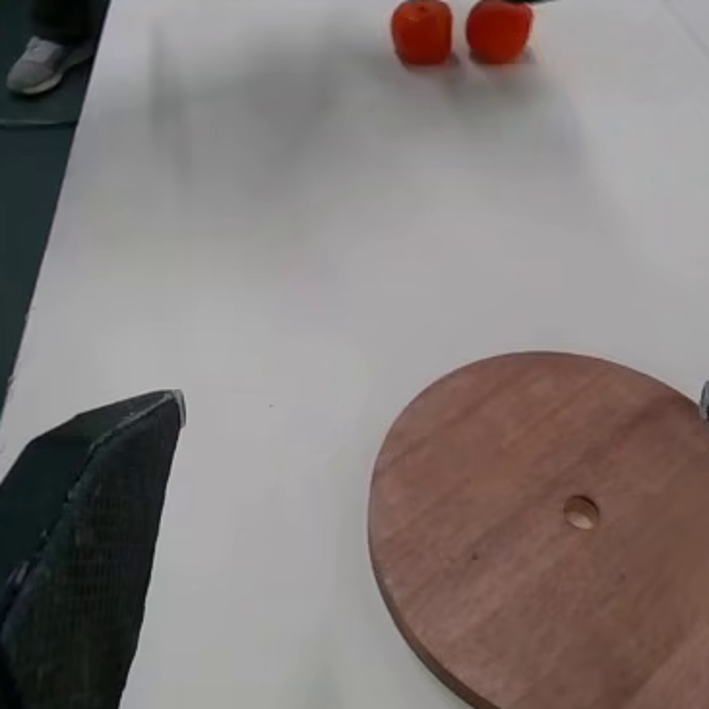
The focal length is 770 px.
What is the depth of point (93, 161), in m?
0.38
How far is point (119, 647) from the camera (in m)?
0.08
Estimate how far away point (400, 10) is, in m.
0.43
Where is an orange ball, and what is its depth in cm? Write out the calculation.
Location: (500, 24)
Edge pixels: (465, 30), (529, 30)
Size in pixels = 529 - 465 = 64 px
Physical size ~ 3.7 cm
Distance = focal length * physical size / size in pixels = 770 * 3.7 / 64 = 44.5 cm
